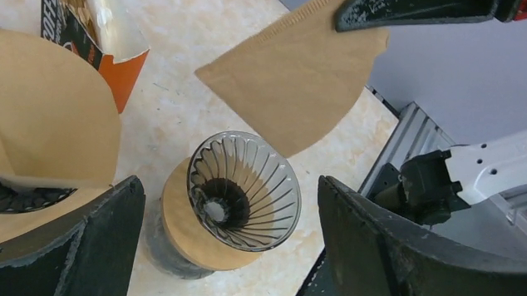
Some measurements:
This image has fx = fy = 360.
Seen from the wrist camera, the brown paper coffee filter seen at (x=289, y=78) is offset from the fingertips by 3.8 cm to the right.
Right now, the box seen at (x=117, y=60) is 26.3 cm from the gripper tips.
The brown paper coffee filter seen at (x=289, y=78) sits 23.2 cm from the camera.
